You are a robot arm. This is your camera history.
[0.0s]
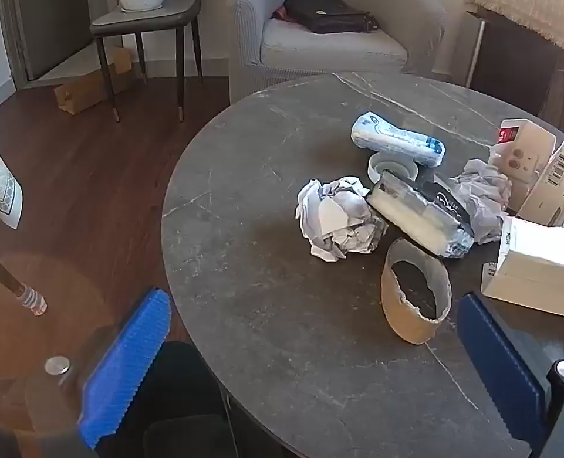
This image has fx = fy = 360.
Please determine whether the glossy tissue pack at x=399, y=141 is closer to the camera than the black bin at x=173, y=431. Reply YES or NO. YES
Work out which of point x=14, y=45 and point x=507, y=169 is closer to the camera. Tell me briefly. Point x=507, y=169.
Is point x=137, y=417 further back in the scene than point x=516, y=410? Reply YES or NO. YES
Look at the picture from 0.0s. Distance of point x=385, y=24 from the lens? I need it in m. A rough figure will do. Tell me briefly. The depth is 1.13 m.
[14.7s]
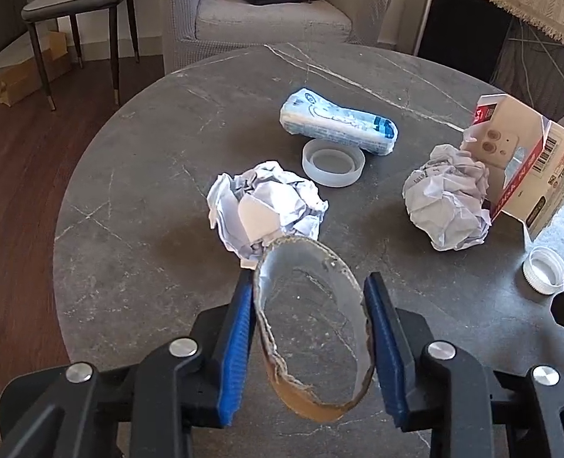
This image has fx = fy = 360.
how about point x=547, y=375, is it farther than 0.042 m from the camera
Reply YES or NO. YES
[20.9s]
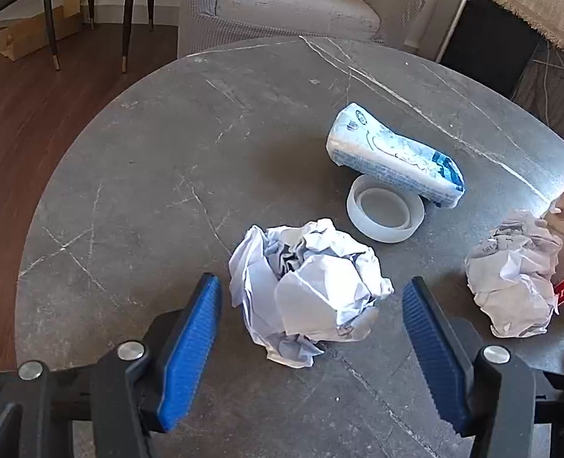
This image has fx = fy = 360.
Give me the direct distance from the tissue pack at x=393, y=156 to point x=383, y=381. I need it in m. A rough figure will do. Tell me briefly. approx 0.10 m
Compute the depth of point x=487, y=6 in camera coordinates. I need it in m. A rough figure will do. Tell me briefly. Looks like 1.07 m.
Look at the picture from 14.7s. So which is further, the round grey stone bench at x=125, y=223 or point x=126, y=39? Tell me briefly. The more distant is point x=126, y=39.
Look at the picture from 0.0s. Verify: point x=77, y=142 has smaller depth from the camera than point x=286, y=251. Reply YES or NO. NO
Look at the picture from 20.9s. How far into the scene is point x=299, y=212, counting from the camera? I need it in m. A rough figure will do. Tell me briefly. Approximately 0.18 m.
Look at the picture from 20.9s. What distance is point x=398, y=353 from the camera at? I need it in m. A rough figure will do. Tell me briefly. About 0.14 m.
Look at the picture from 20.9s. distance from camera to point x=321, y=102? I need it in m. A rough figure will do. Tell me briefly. Close to 0.24 m.
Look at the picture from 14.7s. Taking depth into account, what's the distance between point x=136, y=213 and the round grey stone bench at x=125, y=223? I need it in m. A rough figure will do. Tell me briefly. 0.01 m
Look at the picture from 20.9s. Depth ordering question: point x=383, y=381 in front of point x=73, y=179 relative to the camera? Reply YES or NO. YES
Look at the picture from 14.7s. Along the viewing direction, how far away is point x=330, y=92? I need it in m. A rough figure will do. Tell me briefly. I'd estimate 0.30 m.
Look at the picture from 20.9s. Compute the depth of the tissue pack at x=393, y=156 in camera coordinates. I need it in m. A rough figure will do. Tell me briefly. Somewhere near 0.16 m.
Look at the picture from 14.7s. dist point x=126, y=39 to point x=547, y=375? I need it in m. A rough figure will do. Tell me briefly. About 1.82 m.
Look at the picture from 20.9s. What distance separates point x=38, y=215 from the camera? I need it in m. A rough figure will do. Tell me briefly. 0.14 m from the camera.
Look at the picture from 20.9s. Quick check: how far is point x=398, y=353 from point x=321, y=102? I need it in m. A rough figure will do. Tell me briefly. It's about 0.18 m.
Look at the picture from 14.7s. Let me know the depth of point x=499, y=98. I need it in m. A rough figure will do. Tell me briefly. Roughly 0.17 m.
